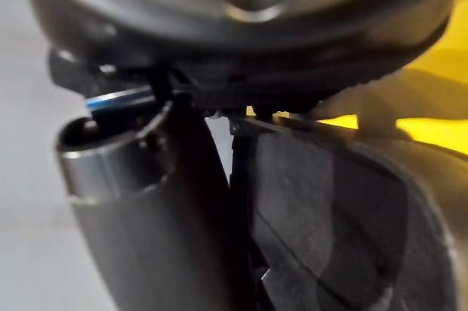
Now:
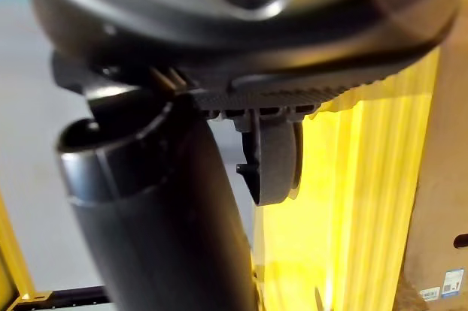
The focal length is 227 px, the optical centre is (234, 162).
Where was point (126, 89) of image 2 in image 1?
moved
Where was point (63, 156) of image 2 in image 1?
on the gripper
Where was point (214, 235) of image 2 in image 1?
on the gripper
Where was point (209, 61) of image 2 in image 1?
on the gripper
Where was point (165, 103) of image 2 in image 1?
on the gripper
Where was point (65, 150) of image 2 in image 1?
on the gripper
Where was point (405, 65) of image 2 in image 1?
on the gripper
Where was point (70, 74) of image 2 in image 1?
on the gripper
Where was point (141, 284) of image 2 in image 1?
on the gripper
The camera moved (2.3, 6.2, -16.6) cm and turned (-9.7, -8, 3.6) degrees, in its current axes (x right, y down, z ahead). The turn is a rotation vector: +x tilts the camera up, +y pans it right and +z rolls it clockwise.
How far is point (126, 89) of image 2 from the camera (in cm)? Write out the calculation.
In image 1: it moved, so can't triangulate
Depth by eye ~ 6.3 cm
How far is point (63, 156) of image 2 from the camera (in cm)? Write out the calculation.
In image 1: it moves with the camera, so can't triangulate
Depth by eye ~ 4.8 cm
